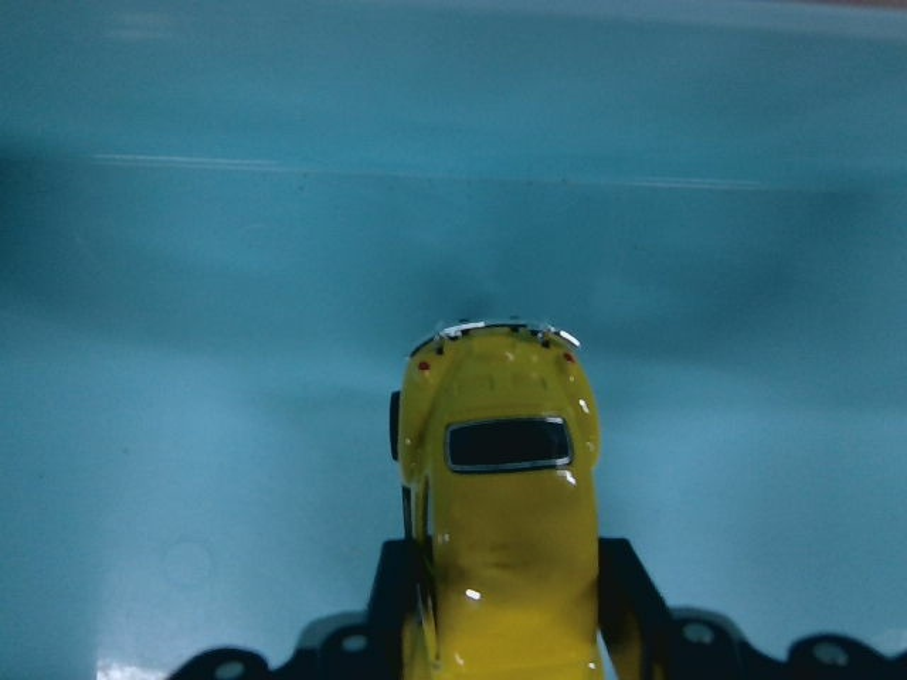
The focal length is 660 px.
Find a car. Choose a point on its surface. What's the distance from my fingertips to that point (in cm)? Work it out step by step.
Where the fingertips would meet: pixel (504, 577), depth ≈ 16.0 cm
Car: pixel (496, 435), depth ≈ 13.6 cm
Forward = object depth - fingertip depth = 13.6 - 16.0 = -2.4 cm
Right of the fingertips ≈ -0.3 cm
Down from the fingertips ≈ -3.8 cm
Straight-line distance = sqrt(forward^2 + right^2 + down^2) = sqrt((-2.4)^2 + (-0.3)^2 + (-3.8)^2) = 4.5 cm
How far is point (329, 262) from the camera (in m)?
0.185
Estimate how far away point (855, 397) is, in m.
0.202
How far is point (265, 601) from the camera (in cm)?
19.2
